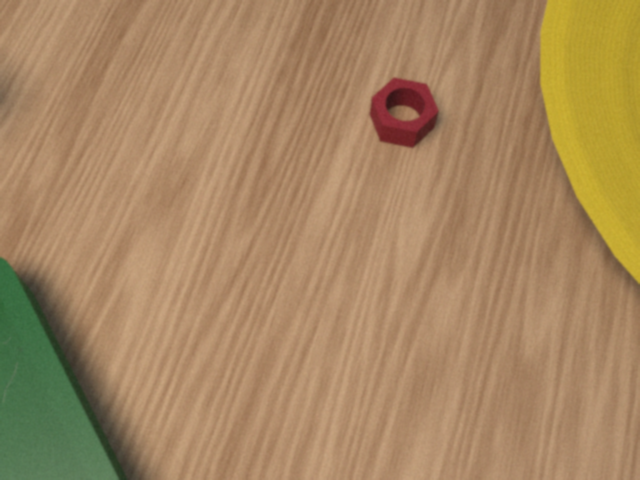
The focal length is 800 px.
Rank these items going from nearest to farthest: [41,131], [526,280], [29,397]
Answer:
1. [29,397]
2. [526,280]
3. [41,131]

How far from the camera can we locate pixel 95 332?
0.769ft

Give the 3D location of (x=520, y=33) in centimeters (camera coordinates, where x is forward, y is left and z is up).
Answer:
(28.5, -7.1, 7.3)

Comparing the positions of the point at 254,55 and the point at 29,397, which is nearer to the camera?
the point at 29,397

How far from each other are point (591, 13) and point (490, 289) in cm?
10.3

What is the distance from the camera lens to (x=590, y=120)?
250 mm

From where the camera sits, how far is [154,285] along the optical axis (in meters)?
0.241

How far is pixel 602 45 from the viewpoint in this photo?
0.266 meters

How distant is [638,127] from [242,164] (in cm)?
12.8

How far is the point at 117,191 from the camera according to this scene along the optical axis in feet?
0.836

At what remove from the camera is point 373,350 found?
233mm

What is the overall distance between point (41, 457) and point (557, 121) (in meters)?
0.178

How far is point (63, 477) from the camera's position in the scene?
0.214 m

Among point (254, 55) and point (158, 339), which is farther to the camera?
point (254, 55)

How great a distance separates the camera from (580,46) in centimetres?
26.2

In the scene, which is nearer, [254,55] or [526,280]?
[526,280]

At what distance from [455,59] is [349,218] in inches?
2.88

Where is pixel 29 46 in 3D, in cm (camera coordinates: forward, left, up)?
(27.9, 10.1, 6.8)

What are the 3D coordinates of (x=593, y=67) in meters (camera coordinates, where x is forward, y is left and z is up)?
(0.260, -0.089, 0.056)

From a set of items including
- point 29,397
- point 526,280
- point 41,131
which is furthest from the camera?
point 41,131

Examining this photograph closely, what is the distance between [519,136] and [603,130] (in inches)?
1.08

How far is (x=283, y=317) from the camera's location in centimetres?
23.7
